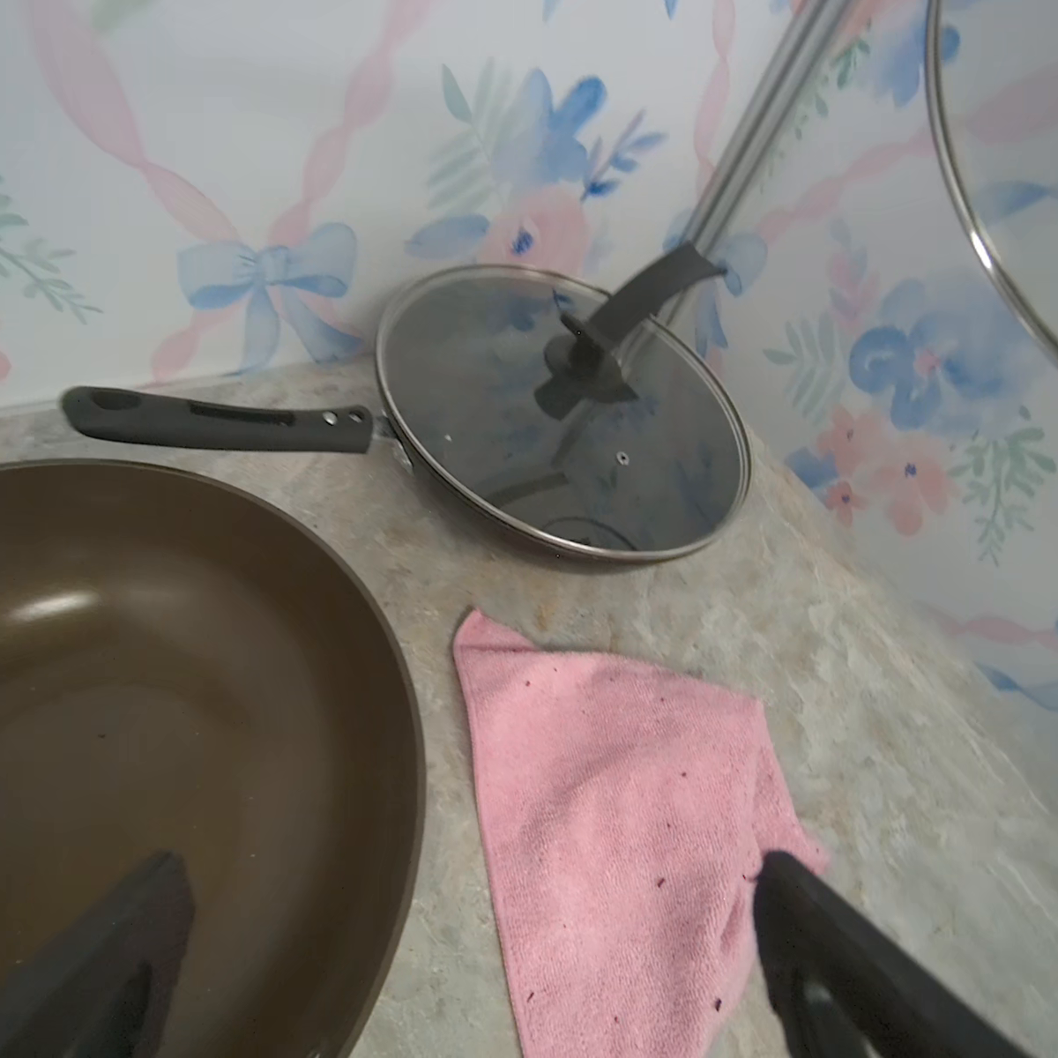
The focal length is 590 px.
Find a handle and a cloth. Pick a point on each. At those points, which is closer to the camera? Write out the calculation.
Handle: at (130, 416), depth ≈ 30.3 cm
Cloth: at (629, 784), depth ≈ 37.5 cm
Compare the depths: 30.3 < 37.5
Closer: handle
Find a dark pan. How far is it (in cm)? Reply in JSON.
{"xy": [36, 674], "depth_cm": 32.4}
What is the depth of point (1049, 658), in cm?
56.0
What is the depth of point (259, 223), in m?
0.45
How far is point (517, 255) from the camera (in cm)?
60.8
